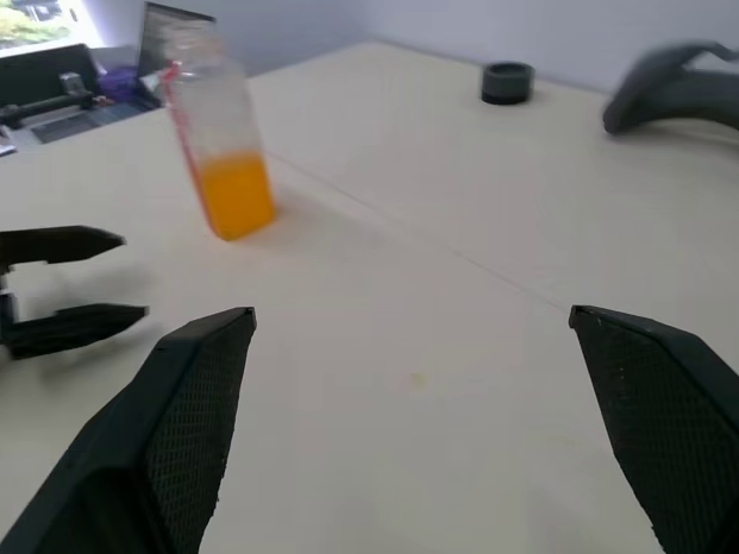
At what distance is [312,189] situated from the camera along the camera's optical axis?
43.6 centimetres

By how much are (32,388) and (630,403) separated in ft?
0.995

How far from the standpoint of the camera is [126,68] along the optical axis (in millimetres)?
1012

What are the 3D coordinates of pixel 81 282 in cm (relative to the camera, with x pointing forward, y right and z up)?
(33.6, -21.0, -0.4)

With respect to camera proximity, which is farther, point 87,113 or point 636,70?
point 87,113

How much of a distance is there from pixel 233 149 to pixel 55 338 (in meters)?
0.181

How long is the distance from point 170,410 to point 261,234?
331 millimetres

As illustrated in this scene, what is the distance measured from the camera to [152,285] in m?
0.332

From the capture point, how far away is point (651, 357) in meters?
0.075

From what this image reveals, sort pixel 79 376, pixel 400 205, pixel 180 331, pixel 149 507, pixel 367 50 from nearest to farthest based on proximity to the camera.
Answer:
pixel 149 507
pixel 180 331
pixel 79 376
pixel 400 205
pixel 367 50

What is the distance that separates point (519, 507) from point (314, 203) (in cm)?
30.0

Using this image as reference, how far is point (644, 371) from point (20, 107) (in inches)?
48.33

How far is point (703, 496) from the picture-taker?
0.206 ft

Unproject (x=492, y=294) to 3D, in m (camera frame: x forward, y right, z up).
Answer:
(0.304, 0.080, -0.011)

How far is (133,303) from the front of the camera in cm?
31.6

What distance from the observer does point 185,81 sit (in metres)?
0.314

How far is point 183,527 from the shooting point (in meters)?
0.065

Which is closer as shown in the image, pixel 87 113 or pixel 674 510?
pixel 674 510

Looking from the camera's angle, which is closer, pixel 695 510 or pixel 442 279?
pixel 695 510

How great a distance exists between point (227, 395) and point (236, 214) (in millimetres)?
313

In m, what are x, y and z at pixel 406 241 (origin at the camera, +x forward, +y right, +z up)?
(0.357, 0.028, 0.027)

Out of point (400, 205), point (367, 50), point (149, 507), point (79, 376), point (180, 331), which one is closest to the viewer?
point (149, 507)

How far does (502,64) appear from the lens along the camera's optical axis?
0.581 meters
